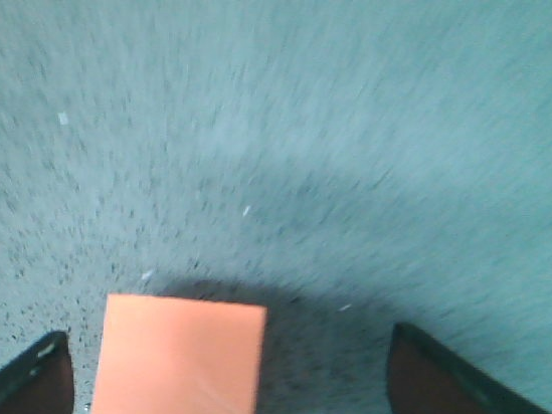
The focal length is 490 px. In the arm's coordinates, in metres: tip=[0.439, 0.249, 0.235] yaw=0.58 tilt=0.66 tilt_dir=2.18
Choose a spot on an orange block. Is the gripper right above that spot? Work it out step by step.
Orange block: at (177, 386)
Going straight down, the gripper lands at: (245, 371)
Offset right in the image ≈ -0.024 m
Offset up in the image ≈ -0.004 m
Image right, in the arm's axes = (cos(yaw), sin(yaw)) = (cos(0.58), sin(0.58)) = (0.836, 0.548)
Image up, in the arm's axes = (-sin(yaw), cos(yaw)) = (-0.548, 0.836)
Move = offset right × image right + offset up × image up = -0.024 × (0.836, 0.548) + (-0.004) × (-0.548, 0.836) = (-0.018, -0.016) m
New position = tip + move = (0.439, 0.249) + (-0.018, -0.016) = (0.421, 0.233) m
Length of the move = √((-0.018)² + (-0.016)²) = 0.024 m
Lined up (within 0.02 m)? 0.024 ≥ 0.02, so no
